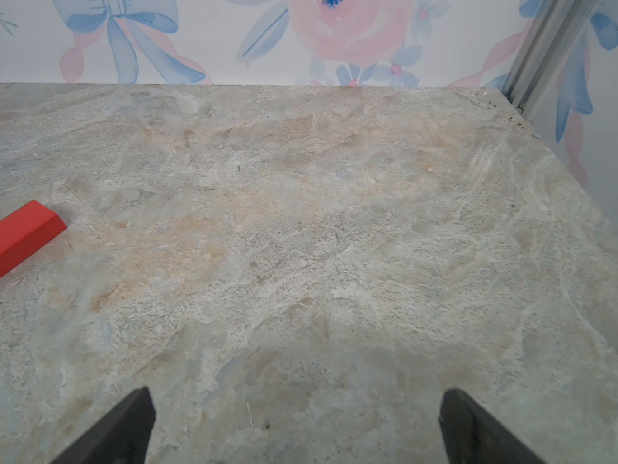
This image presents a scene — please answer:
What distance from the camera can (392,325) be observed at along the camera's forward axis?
0.197 meters

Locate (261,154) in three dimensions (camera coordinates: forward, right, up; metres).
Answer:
(0.310, -0.050, 0.074)

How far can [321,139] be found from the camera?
0.330 metres

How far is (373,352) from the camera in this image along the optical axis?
0.608ft

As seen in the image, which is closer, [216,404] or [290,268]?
[216,404]

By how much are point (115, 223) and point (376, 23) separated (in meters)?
0.341

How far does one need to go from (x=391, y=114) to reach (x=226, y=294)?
0.279 m

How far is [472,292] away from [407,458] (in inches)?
4.41

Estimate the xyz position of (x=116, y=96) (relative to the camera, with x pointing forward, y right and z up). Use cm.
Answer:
(37.7, -24.3, 15.9)

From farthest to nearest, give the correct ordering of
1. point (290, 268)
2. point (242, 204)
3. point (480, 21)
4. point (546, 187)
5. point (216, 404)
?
1. point (480, 21)
2. point (546, 187)
3. point (242, 204)
4. point (290, 268)
5. point (216, 404)

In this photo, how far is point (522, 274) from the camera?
0.740 feet

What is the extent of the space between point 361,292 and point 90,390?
0.170 metres

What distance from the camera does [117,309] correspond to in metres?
0.196

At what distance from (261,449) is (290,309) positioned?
74mm

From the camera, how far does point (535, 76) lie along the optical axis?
0.383m

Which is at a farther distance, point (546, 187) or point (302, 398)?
point (546, 187)

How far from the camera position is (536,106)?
39.4 centimetres

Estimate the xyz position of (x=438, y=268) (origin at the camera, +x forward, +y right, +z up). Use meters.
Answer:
(0.227, 0.095, -0.025)

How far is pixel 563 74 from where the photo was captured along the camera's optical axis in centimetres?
35.0

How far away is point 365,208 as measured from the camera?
0.265 m

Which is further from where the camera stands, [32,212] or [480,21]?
[480,21]

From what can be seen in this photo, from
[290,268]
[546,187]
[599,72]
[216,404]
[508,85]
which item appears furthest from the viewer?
[508,85]

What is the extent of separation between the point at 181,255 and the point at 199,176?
0.289 feet
